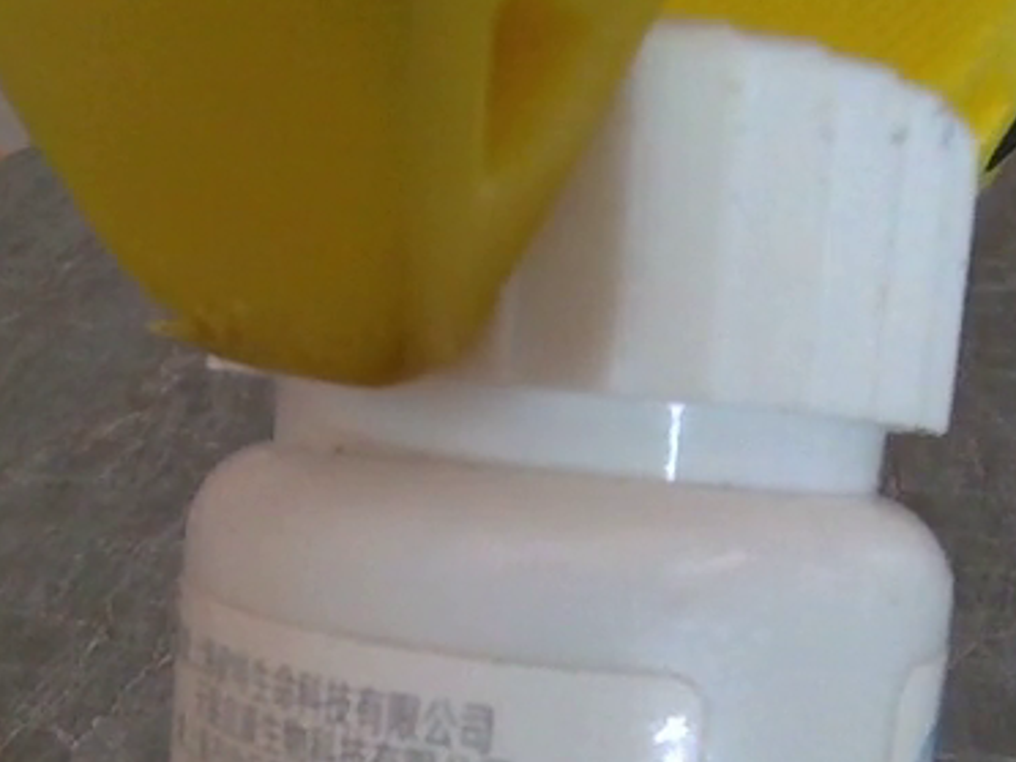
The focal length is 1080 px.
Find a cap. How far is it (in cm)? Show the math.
Location: (757, 238)
Endpoints: (698, 403), (743, 32)
Span in pixels = sqrt((743 - 698)**2 + (403 - 32)**2) = 374 px
True span ~ 1.7 cm
Depth = focal length * true span / span in pixels = 1080 * 1.7 / 374 = 4.9 cm
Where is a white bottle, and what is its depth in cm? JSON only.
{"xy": [561, 659], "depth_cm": 4.9}
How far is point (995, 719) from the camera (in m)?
0.242
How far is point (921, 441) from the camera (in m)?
0.323
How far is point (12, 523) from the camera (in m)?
0.303
